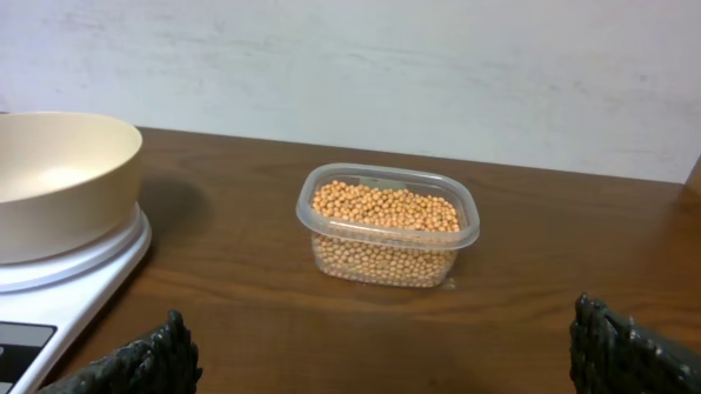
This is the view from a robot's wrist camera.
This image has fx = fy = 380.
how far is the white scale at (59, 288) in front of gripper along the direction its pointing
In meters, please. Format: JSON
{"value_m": 0.153}

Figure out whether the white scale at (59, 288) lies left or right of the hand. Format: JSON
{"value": "left"}

